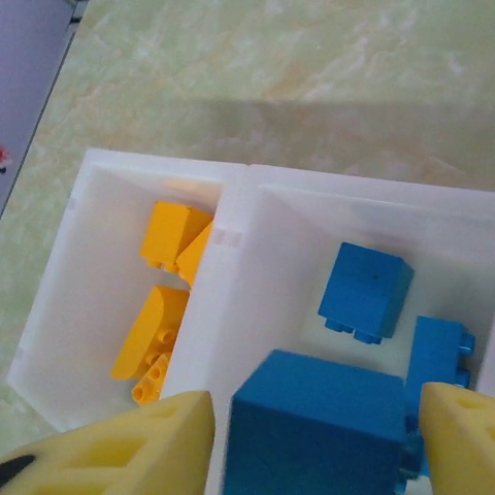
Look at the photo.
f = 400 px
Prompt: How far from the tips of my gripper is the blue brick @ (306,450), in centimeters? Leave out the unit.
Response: 1.0

